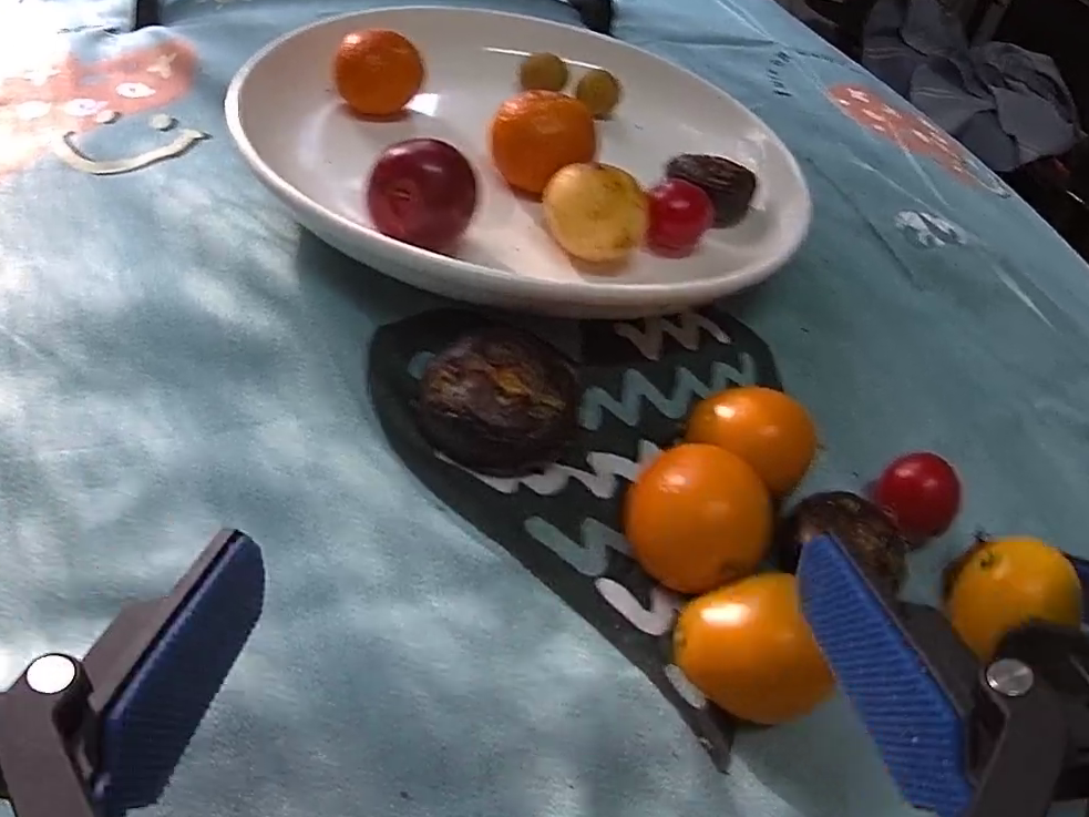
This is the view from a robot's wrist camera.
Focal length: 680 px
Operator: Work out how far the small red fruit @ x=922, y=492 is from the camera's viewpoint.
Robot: 7.3 inches
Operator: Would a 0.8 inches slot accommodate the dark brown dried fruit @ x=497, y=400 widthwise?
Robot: nope
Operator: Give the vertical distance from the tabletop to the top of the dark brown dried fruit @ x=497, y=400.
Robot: 0.8 inches
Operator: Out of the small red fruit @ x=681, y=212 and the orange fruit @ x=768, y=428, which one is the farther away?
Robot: the small red fruit
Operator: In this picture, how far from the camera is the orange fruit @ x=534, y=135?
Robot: 10.4 inches
